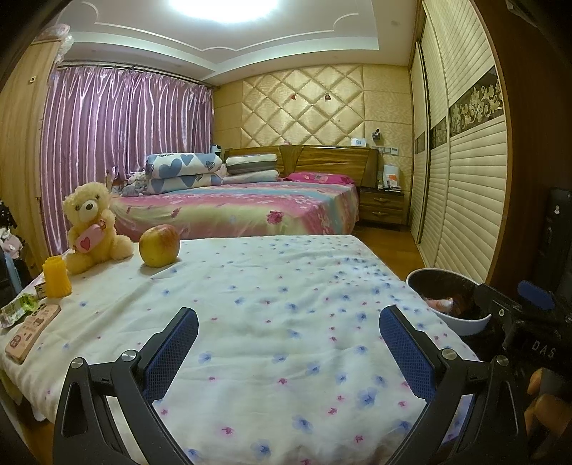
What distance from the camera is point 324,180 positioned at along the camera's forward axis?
217.9 cm

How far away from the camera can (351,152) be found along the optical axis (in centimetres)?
243.0

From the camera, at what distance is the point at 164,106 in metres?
2.16

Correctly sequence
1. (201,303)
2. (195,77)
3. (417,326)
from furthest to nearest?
(195,77) → (201,303) → (417,326)

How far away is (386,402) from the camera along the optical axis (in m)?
0.14

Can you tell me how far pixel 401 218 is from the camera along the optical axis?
2.23 m

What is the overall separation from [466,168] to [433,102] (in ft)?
3.48

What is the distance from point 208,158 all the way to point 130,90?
63.26 inches

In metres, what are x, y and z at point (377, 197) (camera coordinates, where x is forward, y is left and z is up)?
(2.288, -0.977, 0.537)

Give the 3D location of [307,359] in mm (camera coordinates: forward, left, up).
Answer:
(202, -18, -115)

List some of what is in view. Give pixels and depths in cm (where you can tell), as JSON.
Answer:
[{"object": "teddy bear", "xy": [91, 229]}, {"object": "yellow candle", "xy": [56, 277]}, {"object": "apple", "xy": [159, 245], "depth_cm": 37.0}, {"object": "bed", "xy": [250, 211], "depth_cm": 87.3}, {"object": "small green packet", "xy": [15, 311]}, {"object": "pink remote", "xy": [32, 332]}]

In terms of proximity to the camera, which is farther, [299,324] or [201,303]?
[201,303]

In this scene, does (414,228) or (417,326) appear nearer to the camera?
(417,326)

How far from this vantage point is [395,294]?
0.31 meters

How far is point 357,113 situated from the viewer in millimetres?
2351

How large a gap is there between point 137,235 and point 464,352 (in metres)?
1.52

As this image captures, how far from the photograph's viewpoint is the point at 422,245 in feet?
5.64

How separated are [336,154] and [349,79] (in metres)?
1.11
